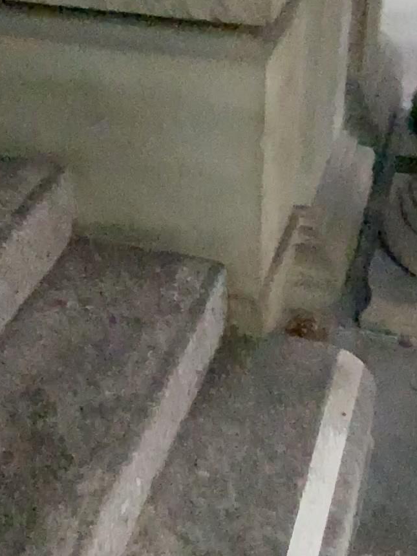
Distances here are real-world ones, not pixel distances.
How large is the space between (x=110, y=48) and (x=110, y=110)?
12 cm

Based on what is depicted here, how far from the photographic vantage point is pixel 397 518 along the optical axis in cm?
182

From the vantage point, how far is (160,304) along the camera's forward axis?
1.81m

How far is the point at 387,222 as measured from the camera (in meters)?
2.29

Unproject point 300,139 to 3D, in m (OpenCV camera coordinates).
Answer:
(0.19, -0.29, 2.13)

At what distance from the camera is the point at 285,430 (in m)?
1.76

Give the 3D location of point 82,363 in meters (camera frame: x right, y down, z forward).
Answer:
(-0.21, 0.14, 1.68)

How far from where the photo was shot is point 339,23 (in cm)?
228

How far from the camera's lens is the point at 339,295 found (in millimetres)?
2348

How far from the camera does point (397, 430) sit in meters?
2.01

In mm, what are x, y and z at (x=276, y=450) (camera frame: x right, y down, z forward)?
(113, 287, 1723)

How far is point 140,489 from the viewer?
63.6 inches

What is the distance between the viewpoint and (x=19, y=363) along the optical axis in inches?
65.8
